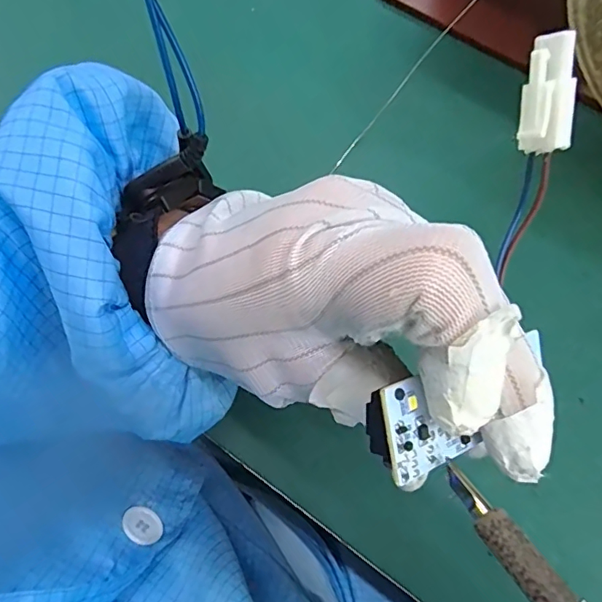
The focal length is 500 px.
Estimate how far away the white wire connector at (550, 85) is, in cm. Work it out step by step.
Endpoints: (554, 32), (542, 154)
Physical size ≈ 3.0 cm
Apparent size = √((554 − 542)² + (154 − 32)²) = 123 px
Depth = focal length × physical size ÷ apparent size = 500 × 3.0 ÷ 123 = 12.2 cm
